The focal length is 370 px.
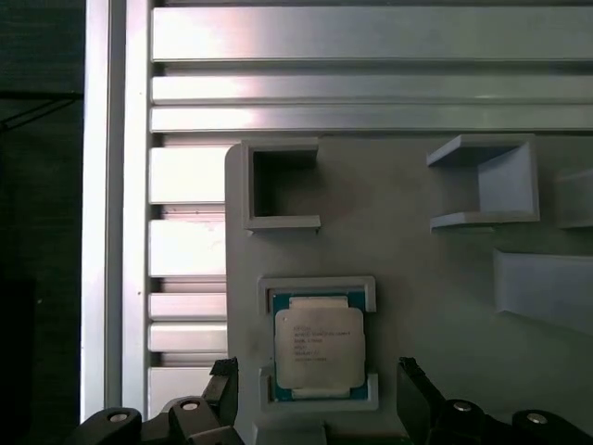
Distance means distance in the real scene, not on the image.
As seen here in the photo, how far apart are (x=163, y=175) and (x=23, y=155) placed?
112.2cm

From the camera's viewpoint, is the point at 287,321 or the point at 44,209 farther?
the point at 44,209

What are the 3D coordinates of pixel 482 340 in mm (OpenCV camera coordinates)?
(99, 60, 192)

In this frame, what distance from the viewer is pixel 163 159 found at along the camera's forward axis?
7.96 inches

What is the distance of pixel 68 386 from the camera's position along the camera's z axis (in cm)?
101.4

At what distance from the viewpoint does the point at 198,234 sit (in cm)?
20.1

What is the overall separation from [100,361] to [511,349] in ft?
0.720

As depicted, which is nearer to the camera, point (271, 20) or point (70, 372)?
point (271, 20)

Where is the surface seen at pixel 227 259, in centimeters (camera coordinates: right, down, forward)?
(-3.5, 1.7, 19.3)

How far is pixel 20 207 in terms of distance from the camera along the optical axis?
1.042 meters

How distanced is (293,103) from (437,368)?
162 mm

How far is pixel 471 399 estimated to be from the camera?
0.190 meters

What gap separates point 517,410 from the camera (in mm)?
191

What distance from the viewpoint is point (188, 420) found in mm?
94

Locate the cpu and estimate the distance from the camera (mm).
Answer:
(317, 348), 177 mm

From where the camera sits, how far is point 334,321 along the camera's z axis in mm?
178

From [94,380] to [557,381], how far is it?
0.246 metres

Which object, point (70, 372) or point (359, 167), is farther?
point (70, 372)

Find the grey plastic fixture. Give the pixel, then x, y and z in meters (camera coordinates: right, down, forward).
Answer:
(435, 279), at (0.074, 0.028, 0.193)
